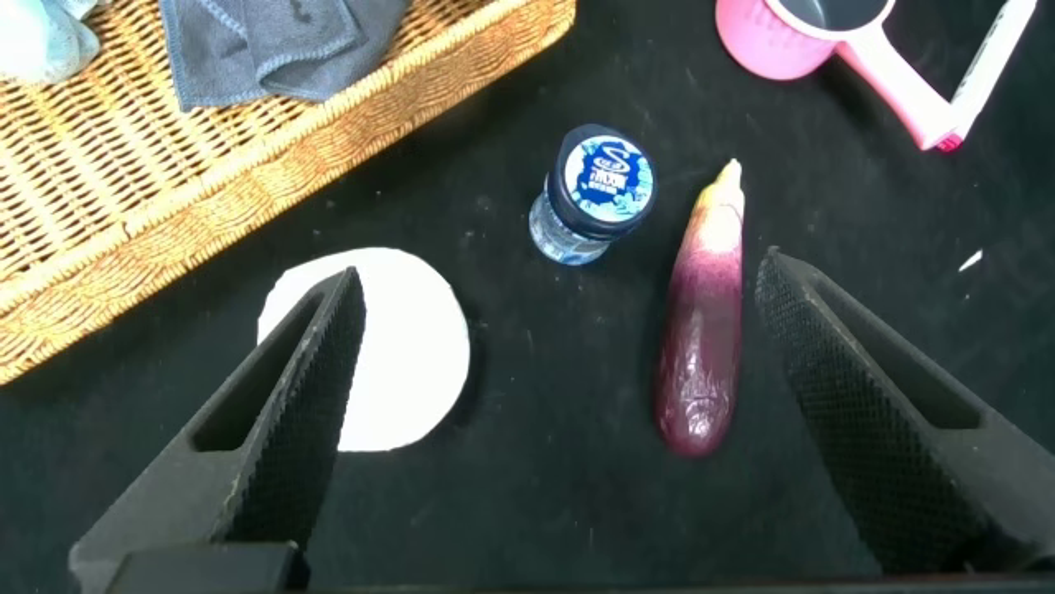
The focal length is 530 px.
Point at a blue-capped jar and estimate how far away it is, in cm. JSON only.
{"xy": [595, 195], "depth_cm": 22.8}
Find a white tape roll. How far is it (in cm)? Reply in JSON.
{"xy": [388, 345], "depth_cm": 26.8}
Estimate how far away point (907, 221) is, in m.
0.334
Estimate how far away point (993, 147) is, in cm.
35.0
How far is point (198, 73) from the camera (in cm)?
27.3
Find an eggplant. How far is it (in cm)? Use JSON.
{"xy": [701, 337], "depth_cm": 26.8}
